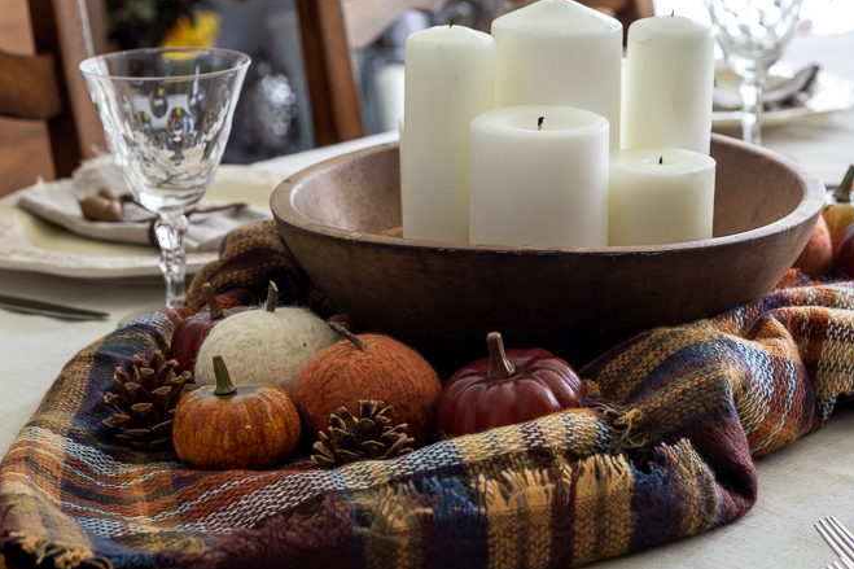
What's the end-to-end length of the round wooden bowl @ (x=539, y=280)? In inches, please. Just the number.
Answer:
10.1
